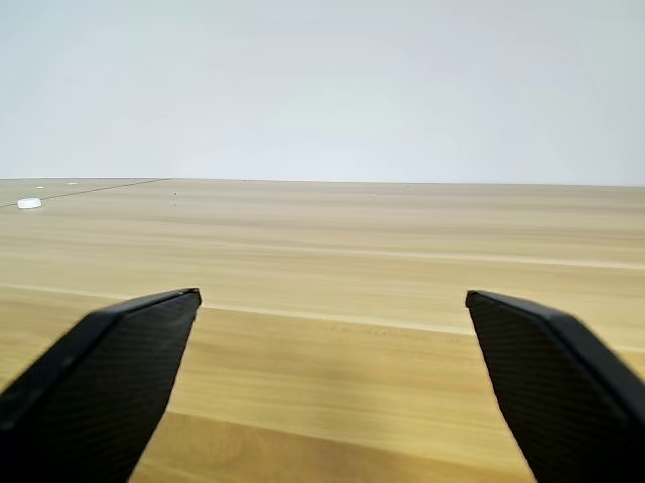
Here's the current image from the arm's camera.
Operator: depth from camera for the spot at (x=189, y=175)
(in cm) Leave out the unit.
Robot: 65.8
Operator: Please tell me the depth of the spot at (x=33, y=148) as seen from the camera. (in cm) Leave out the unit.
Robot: 68.1
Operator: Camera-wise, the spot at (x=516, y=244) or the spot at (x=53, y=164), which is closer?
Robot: spot at (x=516, y=244)
